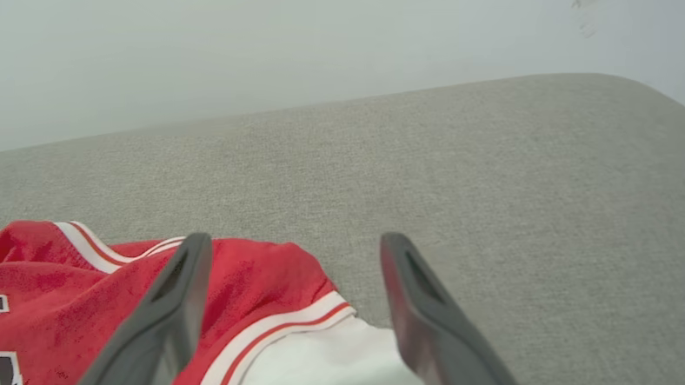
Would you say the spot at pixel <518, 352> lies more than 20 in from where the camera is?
no
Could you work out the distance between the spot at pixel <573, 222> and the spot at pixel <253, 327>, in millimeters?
About 211 mm, straight-line.
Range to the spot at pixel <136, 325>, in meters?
Roughly 0.072 m.
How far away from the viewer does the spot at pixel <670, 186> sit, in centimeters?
The camera is 30.9 cm from the spot at pixel <670, 186>.
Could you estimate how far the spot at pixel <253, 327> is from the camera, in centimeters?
Approximately 20.0 cm.
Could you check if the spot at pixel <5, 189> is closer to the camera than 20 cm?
no
